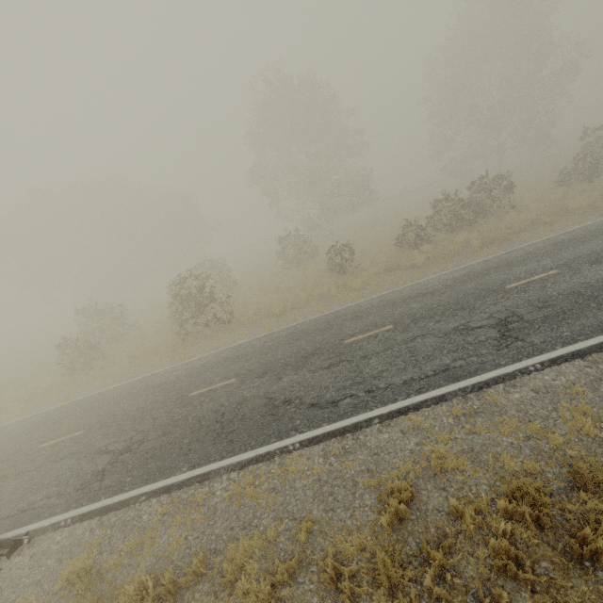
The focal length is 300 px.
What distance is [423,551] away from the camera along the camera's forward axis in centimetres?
434

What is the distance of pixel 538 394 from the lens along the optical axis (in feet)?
20.7

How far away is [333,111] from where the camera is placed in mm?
31516

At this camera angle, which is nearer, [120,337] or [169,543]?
[169,543]

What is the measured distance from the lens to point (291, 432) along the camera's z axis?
7.44 metres

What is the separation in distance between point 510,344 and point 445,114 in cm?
3398

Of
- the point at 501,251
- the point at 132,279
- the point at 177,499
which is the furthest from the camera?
the point at 132,279

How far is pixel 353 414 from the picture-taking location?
7.33 metres

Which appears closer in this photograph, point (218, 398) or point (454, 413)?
point (454, 413)

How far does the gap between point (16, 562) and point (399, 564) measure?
27.7ft

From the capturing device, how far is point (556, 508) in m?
4.42

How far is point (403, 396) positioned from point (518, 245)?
11622 millimetres

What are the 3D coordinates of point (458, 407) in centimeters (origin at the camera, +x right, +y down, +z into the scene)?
(346, 234, 666)

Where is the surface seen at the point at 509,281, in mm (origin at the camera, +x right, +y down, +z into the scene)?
(7386, -720, 10719)

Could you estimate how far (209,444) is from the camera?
316 inches

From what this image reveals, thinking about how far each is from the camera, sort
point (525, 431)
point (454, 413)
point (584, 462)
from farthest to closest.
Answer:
1. point (454, 413)
2. point (525, 431)
3. point (584, 462)

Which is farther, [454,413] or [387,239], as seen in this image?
[387,239]

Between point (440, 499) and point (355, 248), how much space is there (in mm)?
22140

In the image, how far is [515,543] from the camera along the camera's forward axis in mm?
4211
